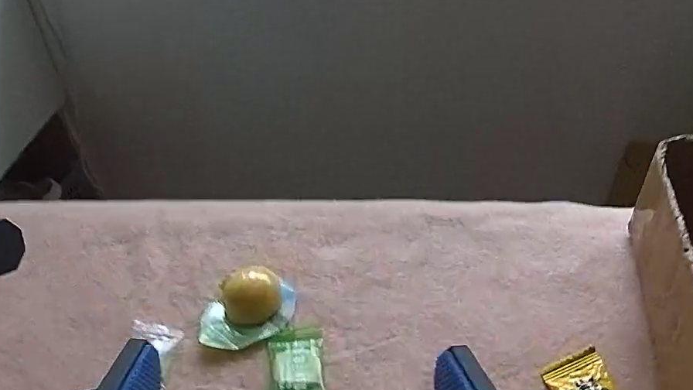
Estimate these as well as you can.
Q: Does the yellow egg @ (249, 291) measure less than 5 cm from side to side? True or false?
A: true
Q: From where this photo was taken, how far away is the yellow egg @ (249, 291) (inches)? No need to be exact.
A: about 8 in
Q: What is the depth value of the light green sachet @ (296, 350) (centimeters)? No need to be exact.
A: about 20 cm
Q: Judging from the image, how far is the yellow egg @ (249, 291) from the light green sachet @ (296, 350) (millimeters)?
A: about 35 mm
